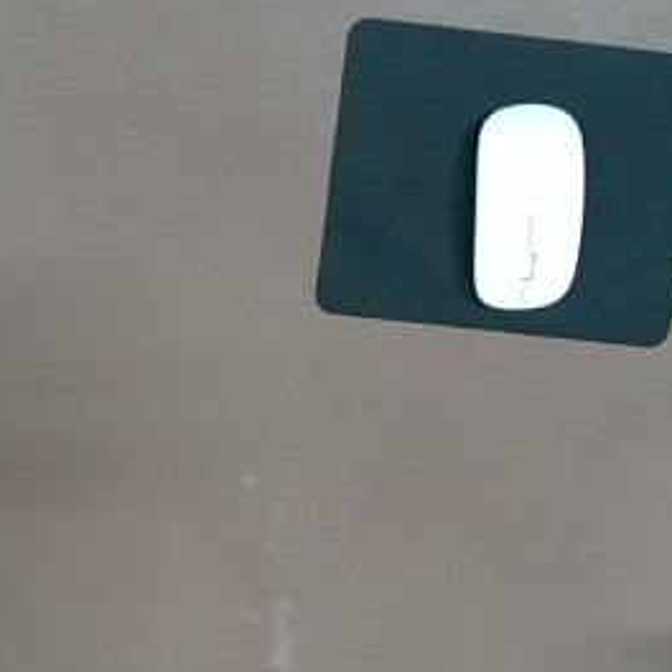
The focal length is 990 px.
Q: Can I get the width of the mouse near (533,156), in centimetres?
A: Best guess: 5.8 centimetres.
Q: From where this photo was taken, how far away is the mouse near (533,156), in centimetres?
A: It's roughly 52.8 centimetres from the lens.
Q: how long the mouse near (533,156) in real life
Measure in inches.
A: Probably 4.4 inches.
